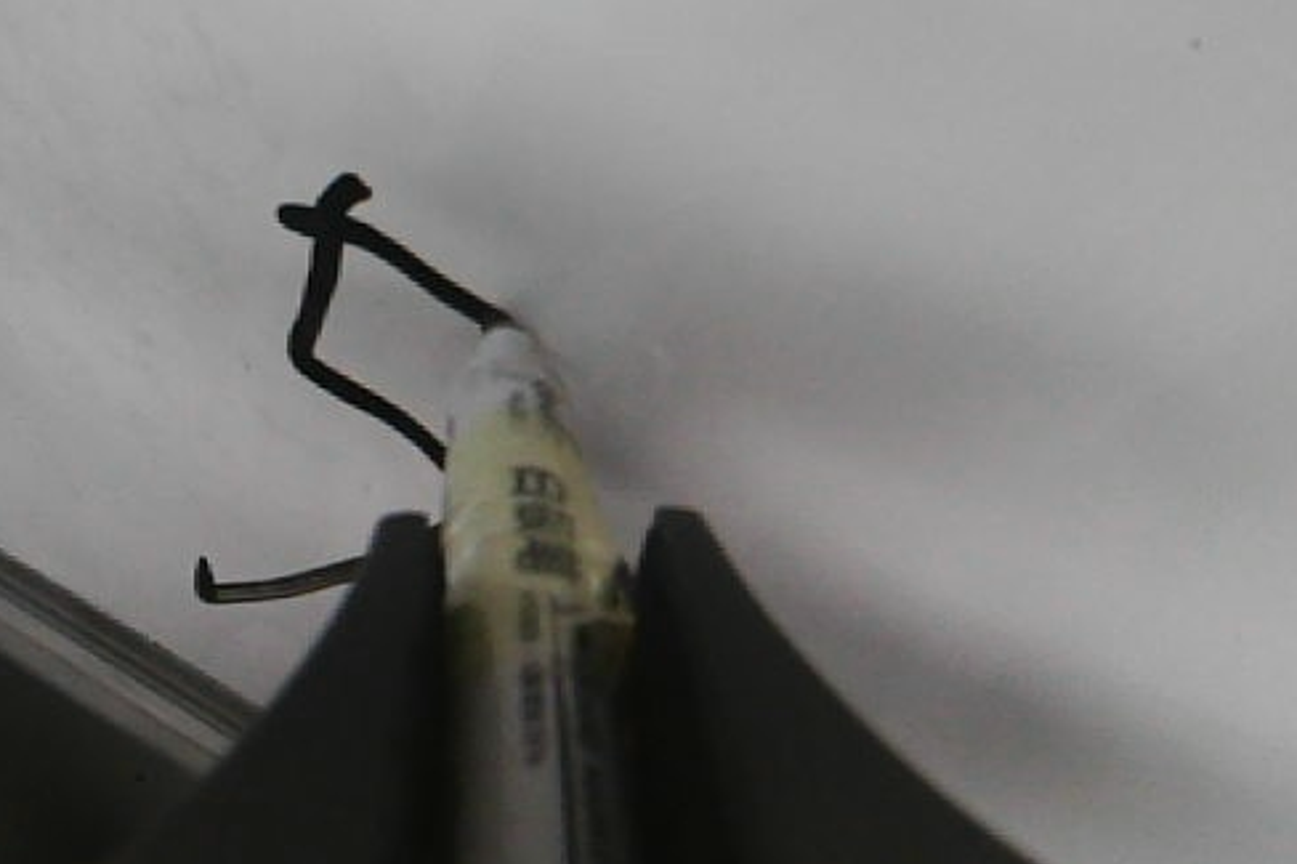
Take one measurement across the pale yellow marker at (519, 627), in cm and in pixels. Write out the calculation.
True size: about 1.3 cm
Endpoints: (448, 628), (631, 626)
Size in pixels = sqrt((631 - 448)^2 + (628 - 626)^2) = 183 px
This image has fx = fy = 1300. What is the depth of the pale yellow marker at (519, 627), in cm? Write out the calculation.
Distance = focal length * true size / size in pixels = 1300 * 1.3 / 183 = 9.2 cm
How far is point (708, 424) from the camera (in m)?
0.178
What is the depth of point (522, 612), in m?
0.095
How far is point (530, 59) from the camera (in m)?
0.169
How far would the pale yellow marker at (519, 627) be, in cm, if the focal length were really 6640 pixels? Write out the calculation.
Distance = focal length * true size / size in pixels = 6640 * 1.3 / 183 = 47.2 cm
